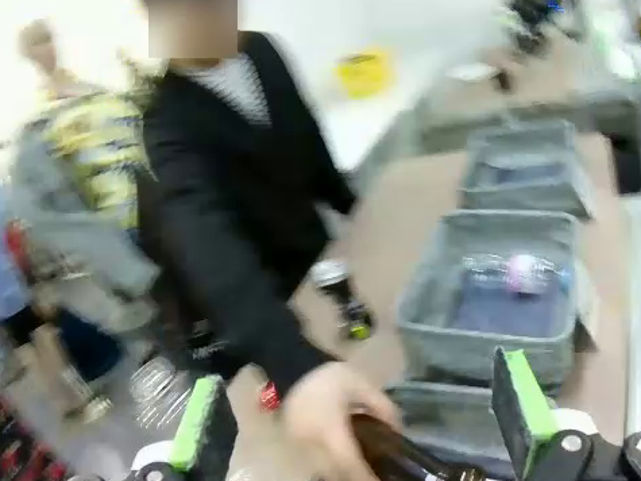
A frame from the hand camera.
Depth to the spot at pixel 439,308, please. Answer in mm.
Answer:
690
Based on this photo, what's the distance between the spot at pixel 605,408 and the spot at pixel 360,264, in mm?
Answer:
553
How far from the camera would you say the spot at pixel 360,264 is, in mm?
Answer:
947
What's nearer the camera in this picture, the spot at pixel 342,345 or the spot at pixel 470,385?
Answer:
spot at pixel 470,385
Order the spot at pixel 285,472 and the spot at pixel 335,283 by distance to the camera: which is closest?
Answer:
spot at pixel 285,472
